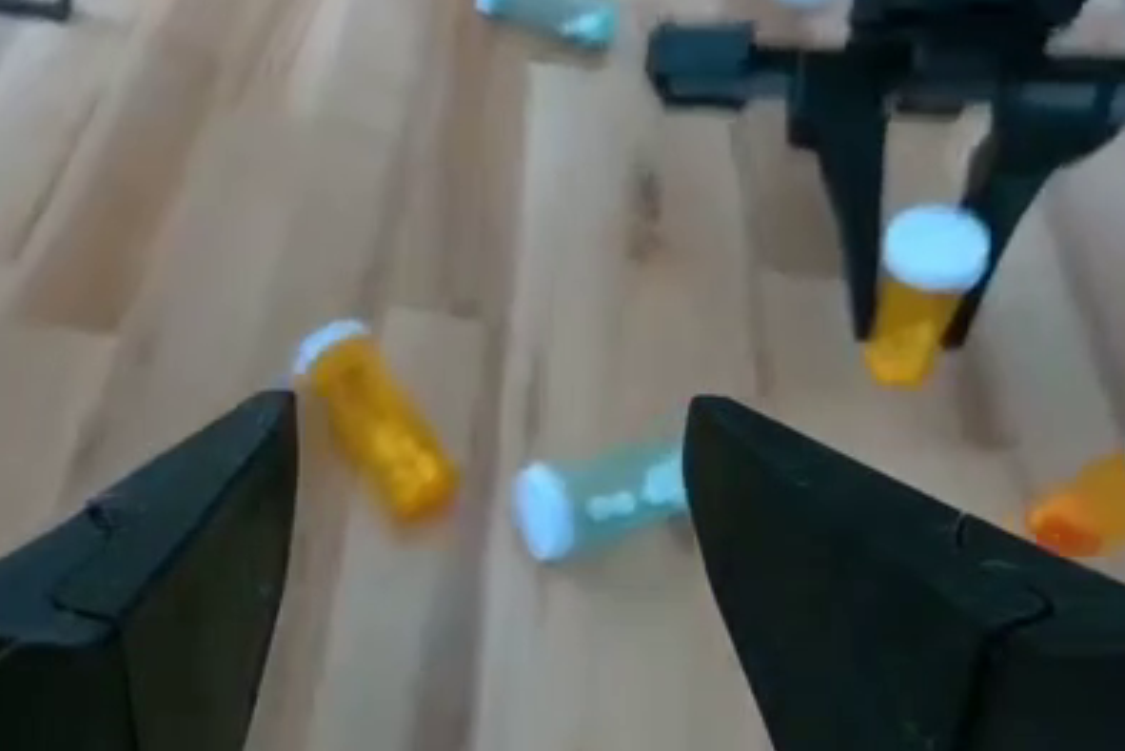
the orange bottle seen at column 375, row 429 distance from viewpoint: 0.291 m
